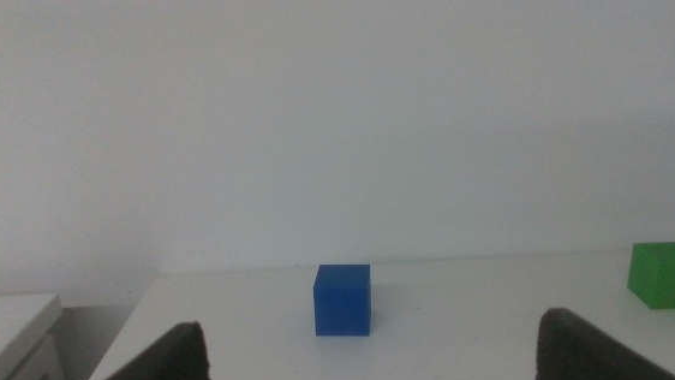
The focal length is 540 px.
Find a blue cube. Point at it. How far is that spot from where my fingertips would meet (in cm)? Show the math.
Where the fingertips would meet: pixel (376, 358), depth ≈ 11.9 cm
Blue cube: pixel (342, 300), depth ≈ 50.2 cm
Ahead = object depth − fingertip depth = 50.2 − 11.9 = 38.3 cm
Right of the fingertips ≈ -1.8 cm
Down from the fingertips ≈ 4.6 cm
Distance = √(ahead² + right² + down²) = √(38.3² + (-1.8)² + 4.6²) = 38.6 cm
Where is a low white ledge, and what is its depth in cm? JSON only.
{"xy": [10, 331], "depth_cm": 54.5}
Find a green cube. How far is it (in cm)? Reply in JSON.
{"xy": [669, 275], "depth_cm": 52.8}
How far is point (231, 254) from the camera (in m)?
0.663
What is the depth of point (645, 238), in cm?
67.5
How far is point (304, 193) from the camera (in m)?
0.639
